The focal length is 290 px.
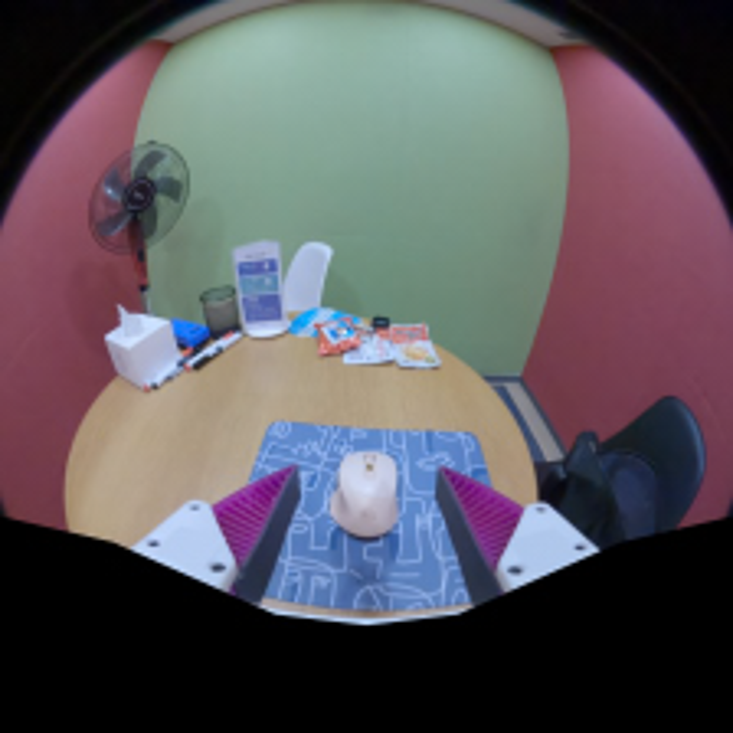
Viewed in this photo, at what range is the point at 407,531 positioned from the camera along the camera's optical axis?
0.272m

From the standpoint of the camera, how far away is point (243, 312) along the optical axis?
57.4 cm

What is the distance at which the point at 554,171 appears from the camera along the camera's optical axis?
3.249ft

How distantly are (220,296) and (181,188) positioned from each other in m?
0.669

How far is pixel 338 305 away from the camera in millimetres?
1417

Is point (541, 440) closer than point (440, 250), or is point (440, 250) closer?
point (440, 250)

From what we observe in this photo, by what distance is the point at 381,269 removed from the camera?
1.322 meters

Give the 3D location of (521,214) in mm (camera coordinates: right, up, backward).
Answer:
(795, 776, -1157)

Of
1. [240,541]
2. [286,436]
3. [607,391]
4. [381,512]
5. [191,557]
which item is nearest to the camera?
[191,557]

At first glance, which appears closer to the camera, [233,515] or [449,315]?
[233,515]

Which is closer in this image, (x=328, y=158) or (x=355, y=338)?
(x=355, y=338)

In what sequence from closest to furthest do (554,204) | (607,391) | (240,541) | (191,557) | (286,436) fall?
1. (191,557)
2. (240,541)
3. (286,436)
4. (607,391)
5. (554,204)

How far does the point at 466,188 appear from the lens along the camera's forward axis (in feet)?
3.580

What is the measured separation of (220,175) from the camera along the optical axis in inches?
37.91

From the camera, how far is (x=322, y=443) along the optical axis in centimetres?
37.4

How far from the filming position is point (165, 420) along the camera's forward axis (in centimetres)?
37.3

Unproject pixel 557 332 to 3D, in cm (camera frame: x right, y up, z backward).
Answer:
(108.7, 19.1, -136.0)

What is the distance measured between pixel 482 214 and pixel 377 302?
2.305 ft

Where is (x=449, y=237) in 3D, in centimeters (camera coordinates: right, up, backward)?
(39.8, 61.6, -123.9)

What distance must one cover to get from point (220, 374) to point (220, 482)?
0.239 m

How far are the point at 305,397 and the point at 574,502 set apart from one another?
51.9 centimetres

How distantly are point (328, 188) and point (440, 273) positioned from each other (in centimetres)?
67.5

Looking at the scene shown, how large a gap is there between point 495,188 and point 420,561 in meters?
1.469
